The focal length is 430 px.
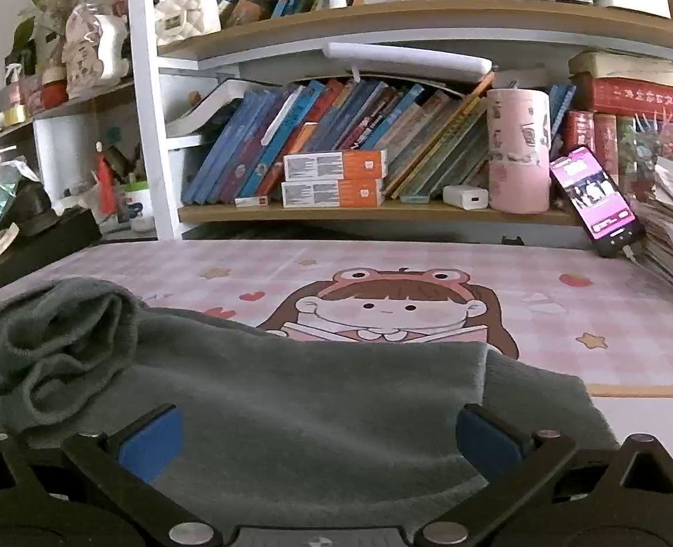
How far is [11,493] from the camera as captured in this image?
5.0cm

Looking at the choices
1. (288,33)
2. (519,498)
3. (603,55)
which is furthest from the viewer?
(288,33)

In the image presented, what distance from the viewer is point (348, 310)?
379mm

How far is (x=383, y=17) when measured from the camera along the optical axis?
20.85 inches

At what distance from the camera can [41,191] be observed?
2.164 feet

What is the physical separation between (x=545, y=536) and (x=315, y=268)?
45.4 centimetres

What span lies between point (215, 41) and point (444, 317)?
54.1cm

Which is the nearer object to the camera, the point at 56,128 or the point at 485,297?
the point at 485,297

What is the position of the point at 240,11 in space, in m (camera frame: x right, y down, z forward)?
(-0.152, -0.438, 0.608)

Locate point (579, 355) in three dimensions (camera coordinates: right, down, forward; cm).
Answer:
(17.6, 5.6, 27.1)

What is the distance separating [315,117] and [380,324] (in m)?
0.42

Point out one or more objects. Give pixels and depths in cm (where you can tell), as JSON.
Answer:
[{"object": "pink cup", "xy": [516, 152], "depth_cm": 50.7}, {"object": "grey knit garment", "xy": [309, 407]}, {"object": "bookshelf", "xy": [388, 210], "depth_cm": 59.7}, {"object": "pink cartoon table mat", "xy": [535, 290], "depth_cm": 39.1}, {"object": "lit phone", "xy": [599, 199], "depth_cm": 49.7}]

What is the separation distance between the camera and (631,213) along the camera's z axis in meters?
0.47

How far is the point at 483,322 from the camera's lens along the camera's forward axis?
33.5 centimetres

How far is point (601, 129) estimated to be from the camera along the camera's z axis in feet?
1.81

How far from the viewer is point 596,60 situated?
492mm

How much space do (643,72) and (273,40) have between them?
586 mm

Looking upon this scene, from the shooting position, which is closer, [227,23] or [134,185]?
[227,23]
